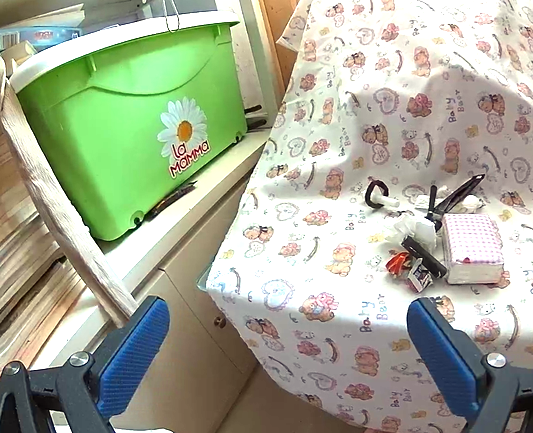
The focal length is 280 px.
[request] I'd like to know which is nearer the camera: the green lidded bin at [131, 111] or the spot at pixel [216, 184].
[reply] green lidded bin at [131, 111]
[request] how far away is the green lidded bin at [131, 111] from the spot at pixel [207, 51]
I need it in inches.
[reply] 7.4
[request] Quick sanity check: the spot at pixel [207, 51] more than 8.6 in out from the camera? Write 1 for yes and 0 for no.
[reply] 1
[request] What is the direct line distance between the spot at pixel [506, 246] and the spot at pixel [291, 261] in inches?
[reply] 9.0
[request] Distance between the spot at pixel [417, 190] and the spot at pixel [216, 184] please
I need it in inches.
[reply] 11.7
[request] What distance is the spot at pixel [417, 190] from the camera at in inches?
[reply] 12.8
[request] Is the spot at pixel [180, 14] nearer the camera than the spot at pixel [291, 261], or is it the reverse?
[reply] spot at pixel [291, 261]
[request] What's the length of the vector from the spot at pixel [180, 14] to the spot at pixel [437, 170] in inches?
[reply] 25.8
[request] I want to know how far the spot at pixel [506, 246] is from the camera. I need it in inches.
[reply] 8.3
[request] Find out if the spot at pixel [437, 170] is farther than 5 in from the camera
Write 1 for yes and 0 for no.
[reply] 1
